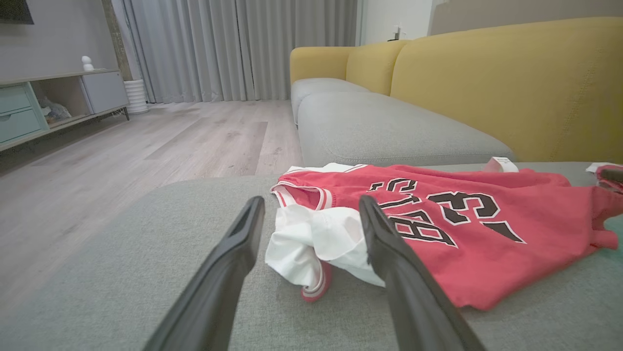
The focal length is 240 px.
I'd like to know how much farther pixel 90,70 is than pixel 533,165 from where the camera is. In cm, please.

about 147.1 cm

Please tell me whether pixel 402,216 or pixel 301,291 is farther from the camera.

pixel 402,216

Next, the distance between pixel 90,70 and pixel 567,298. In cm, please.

about 293.4 cm

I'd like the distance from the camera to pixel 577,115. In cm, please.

about 55.5 cm

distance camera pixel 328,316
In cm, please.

about 18.4 cm

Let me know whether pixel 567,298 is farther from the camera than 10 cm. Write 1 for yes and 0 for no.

1

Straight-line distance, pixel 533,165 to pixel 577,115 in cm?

about 28.0 cm

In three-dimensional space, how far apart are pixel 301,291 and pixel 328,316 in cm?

about 3.1 cm

